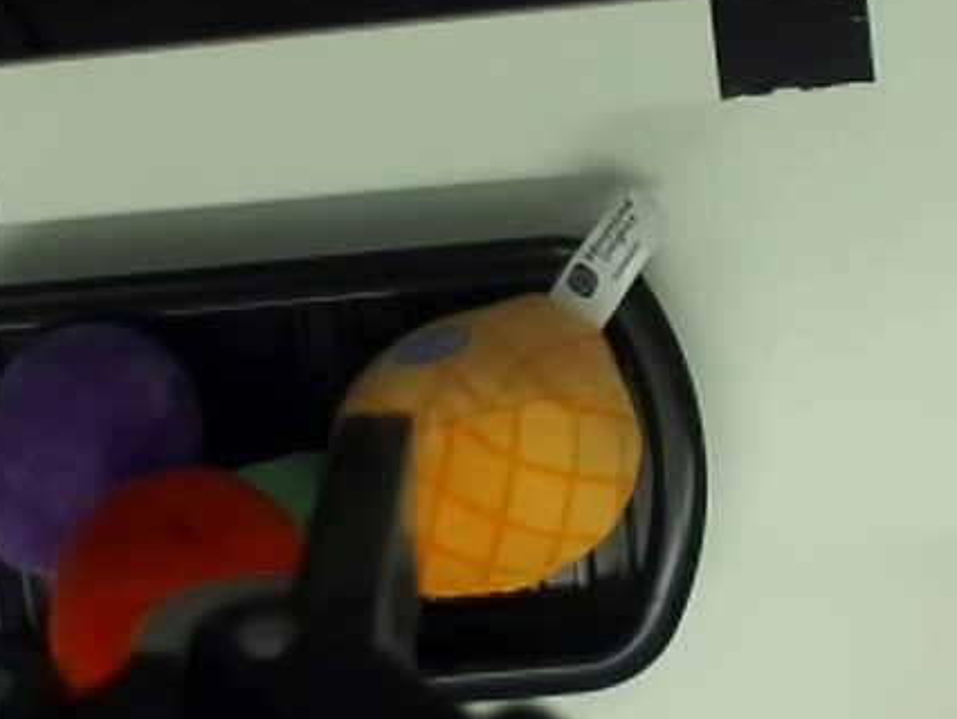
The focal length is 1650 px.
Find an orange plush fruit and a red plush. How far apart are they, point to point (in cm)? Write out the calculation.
Orange plush fruit: at (526, 461), depth ≈ 46.7 cm
Red plush: at (167, 535), depth ≈ 45.4 cm
Offset in the image plane ≈ 10.1 cm
Depth offset = 46.7 - 45.4 = 1.3 cm
Total distance = √(offset in the image plane² + depth offset²) = √(10.1² + 1.3²) = 10.2 cm
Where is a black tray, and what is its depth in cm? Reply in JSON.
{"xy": [268, 347], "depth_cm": 53.3}
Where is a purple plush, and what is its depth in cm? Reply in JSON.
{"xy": [77, 439], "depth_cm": 48.9}
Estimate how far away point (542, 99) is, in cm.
53.2
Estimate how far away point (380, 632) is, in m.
0.122
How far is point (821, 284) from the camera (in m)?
0.545
